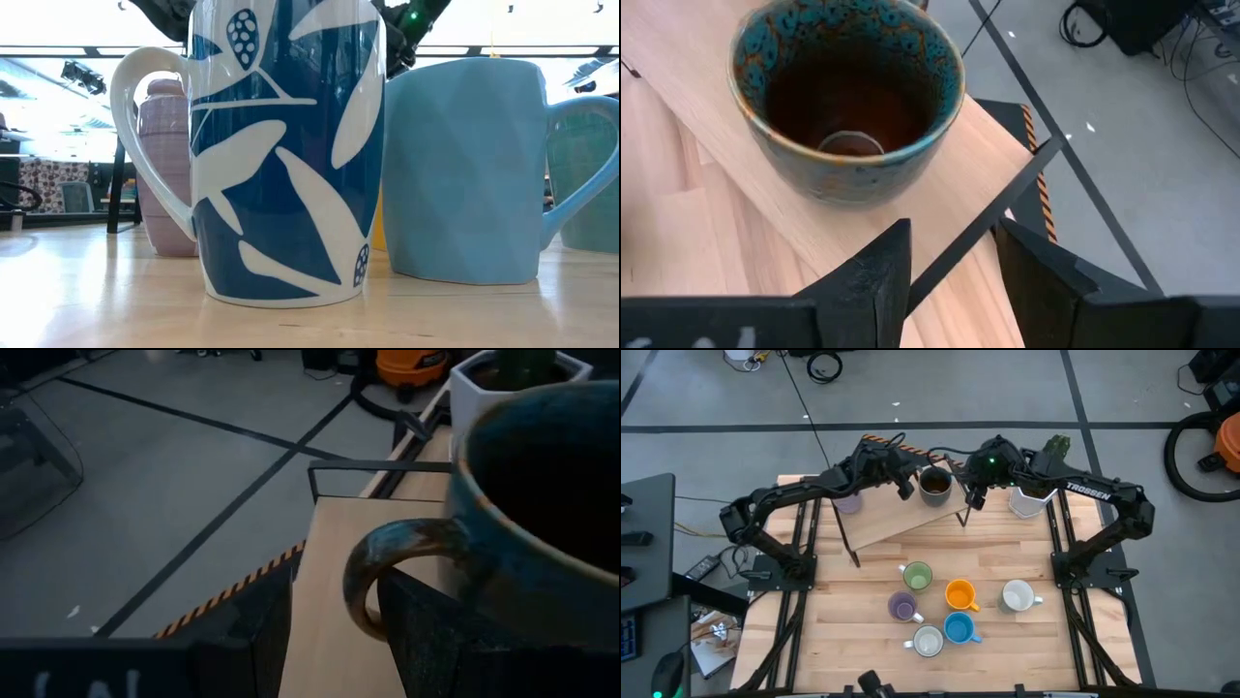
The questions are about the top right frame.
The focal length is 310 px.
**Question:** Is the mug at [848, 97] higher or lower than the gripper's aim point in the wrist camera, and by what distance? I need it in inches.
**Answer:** Up: 1.3 inches.

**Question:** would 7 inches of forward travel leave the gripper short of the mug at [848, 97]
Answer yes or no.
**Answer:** No.

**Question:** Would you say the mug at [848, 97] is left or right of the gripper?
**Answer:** Left.

